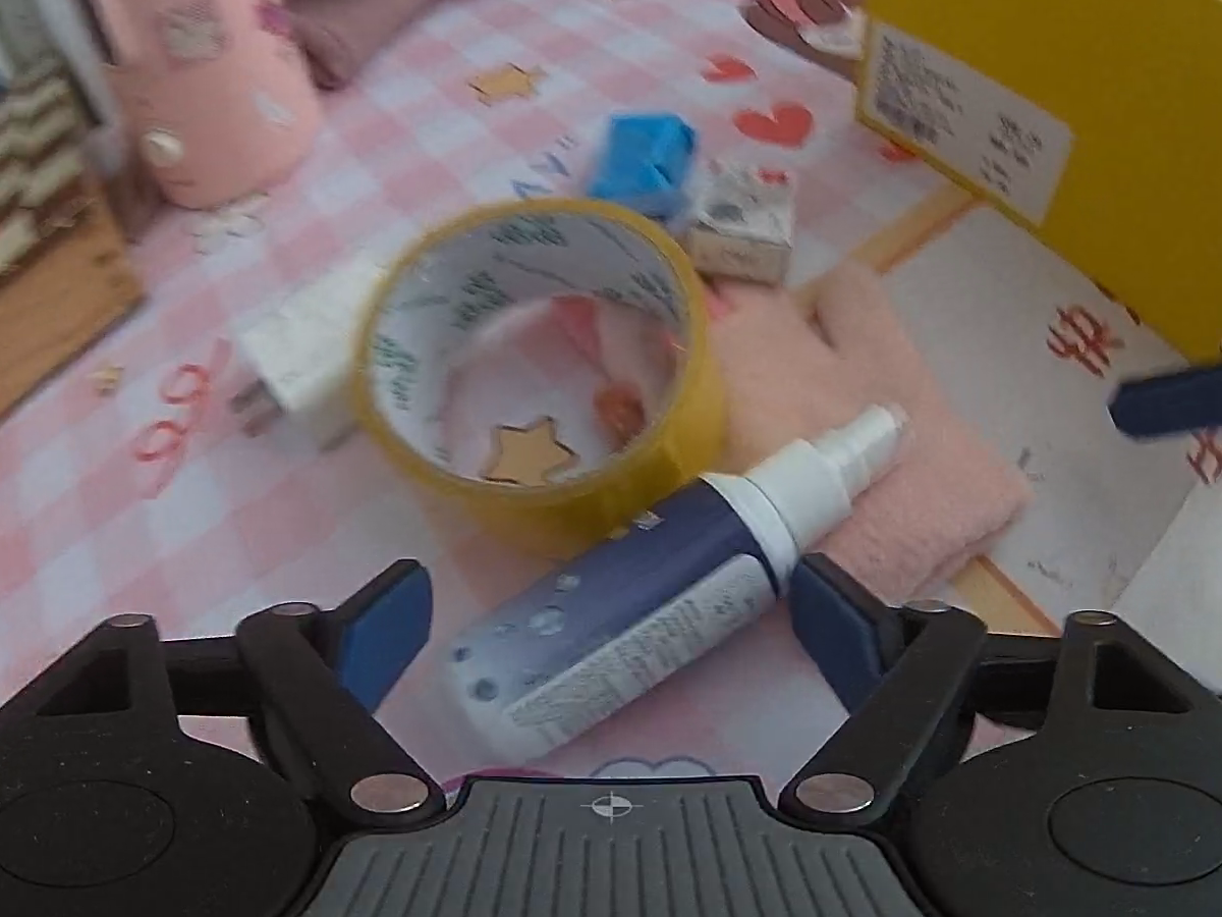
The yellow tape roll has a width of 0.081 m.
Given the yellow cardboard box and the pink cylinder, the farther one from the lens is the pink cylinder.
